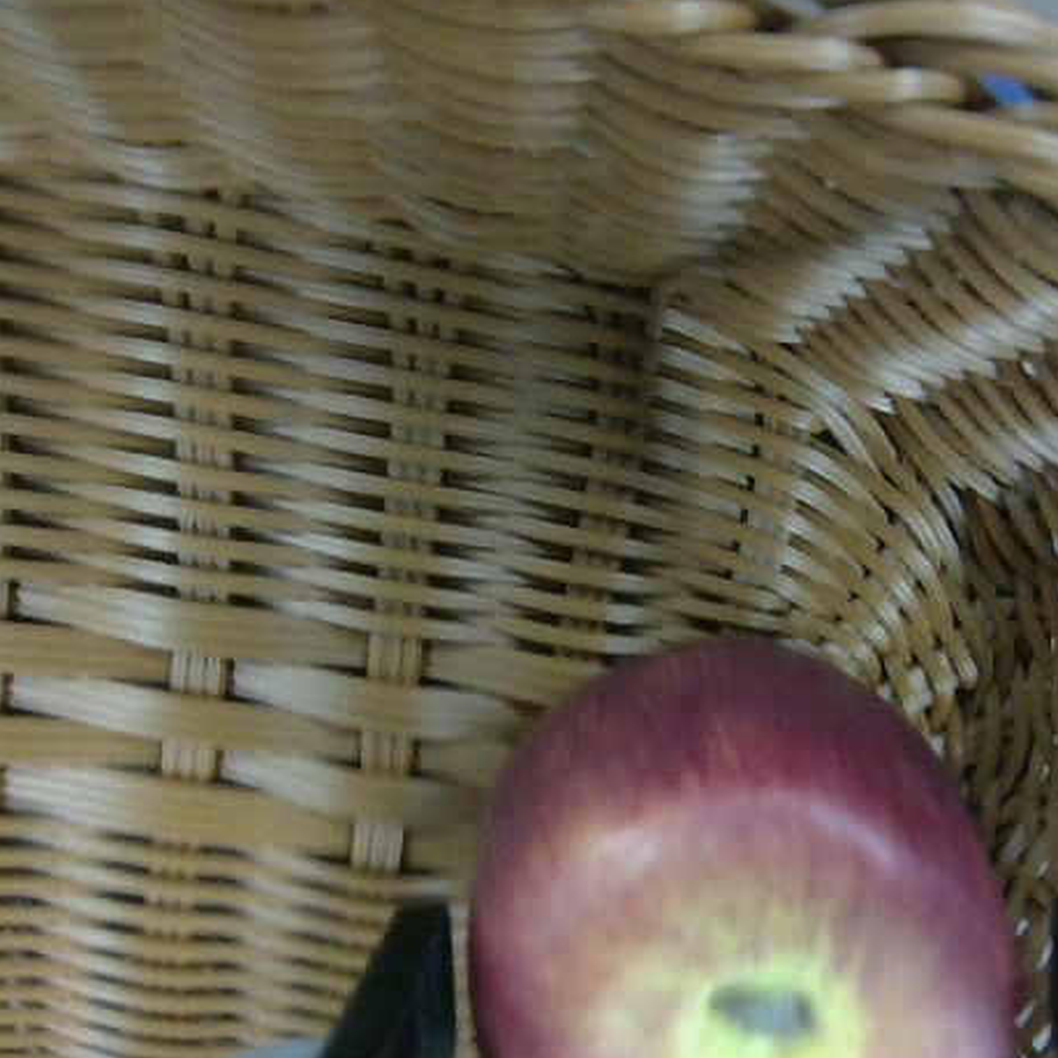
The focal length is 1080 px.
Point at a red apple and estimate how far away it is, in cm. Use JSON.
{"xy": [737, 899], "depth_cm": 13.6}
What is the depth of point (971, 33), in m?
0.111
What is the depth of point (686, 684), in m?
0.155
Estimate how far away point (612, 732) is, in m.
0.147
